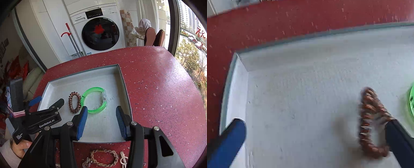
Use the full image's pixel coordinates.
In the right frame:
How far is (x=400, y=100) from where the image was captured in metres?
0.152

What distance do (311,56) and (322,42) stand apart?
0.070ft

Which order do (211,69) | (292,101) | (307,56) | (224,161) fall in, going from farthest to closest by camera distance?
(211,69) > (307,56) > (292,101) > (224,161)

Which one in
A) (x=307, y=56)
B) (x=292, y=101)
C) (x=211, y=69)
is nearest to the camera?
(x=292, y=101)

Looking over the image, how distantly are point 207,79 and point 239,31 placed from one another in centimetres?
10.2

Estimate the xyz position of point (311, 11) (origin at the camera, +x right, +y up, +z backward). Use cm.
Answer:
(0.2, 12.4, -26.6)

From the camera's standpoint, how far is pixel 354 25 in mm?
233

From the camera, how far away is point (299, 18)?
0.257 metres

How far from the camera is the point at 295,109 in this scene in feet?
0.531

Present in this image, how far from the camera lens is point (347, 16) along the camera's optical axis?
9.76 inches

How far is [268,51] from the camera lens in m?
0.177

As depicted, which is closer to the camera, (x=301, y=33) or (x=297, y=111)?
(x=297, y=111)

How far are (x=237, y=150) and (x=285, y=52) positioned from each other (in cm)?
11.8

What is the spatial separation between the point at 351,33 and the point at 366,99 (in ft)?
0.248

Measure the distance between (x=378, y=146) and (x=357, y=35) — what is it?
12.0cm

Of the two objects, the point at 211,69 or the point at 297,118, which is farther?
the point at 211,69

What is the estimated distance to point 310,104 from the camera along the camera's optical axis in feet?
0.536

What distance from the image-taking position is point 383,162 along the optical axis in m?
0.122

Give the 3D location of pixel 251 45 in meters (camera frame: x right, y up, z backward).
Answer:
(-0.088, 0.057, -0.233)

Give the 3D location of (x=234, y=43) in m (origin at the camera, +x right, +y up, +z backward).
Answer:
(-0.123, 0.062, -0.241)

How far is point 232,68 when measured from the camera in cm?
16.1

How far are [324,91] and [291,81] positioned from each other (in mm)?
38

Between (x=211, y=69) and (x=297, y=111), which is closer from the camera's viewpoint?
(x=297, y=111)
